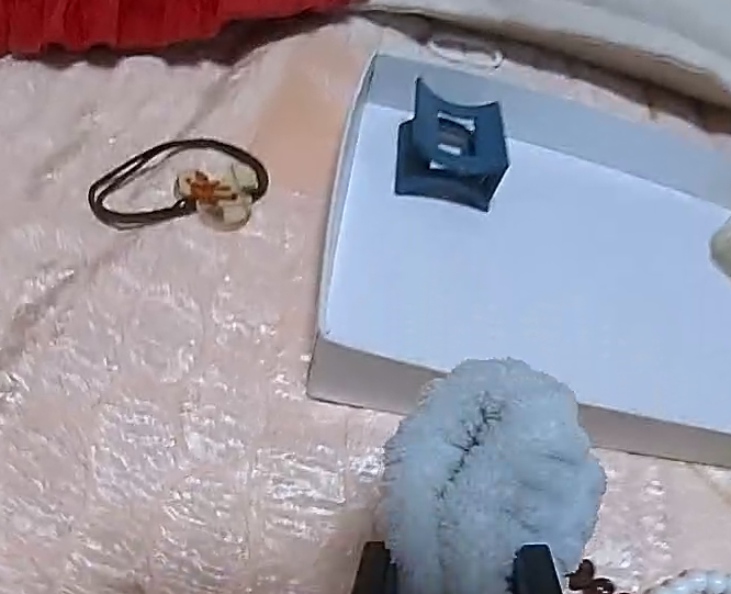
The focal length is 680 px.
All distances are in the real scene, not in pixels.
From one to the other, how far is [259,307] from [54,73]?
21.0cm

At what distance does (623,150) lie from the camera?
1.240 feet

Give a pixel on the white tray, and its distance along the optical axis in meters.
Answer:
[351, 260], 0.283 meters

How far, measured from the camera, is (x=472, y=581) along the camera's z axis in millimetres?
105

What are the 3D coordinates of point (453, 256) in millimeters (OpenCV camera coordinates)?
(39, -18, 297)

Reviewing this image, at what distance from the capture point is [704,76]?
428 mm

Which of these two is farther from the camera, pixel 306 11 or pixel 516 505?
pixel 306 11

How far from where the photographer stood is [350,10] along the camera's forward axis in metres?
0.414

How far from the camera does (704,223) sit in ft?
1.216

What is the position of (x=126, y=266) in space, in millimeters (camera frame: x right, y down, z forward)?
(-94, -14, 256)

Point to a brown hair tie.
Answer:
[181,189]

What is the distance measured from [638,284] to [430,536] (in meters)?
0.243

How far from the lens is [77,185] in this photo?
28.5cm

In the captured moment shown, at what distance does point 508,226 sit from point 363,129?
94 mm

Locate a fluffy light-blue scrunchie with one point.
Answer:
(488,458)

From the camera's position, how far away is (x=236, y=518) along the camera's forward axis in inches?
7.78

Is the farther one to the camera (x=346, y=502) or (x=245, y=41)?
(x=245, y=41)

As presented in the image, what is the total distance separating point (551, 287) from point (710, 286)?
0.104 m

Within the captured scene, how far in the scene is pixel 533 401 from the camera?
0.124 meters

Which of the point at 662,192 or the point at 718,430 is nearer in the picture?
the point at 718,430
